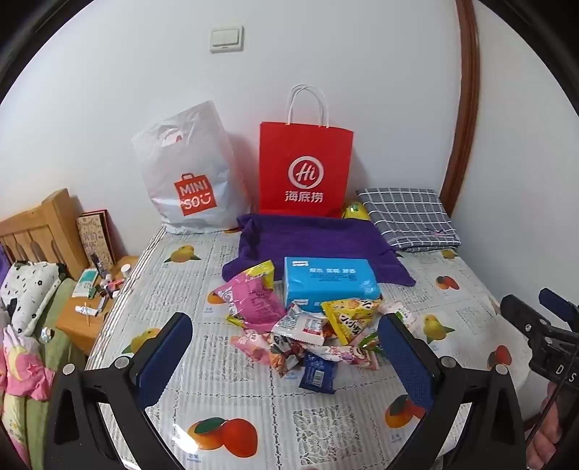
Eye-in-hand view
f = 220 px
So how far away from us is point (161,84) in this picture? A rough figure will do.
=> About 16 inches from the camera.
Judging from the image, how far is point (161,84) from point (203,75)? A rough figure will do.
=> The distance is about 5 inches.
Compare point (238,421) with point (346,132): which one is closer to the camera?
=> Should be point (238,421).
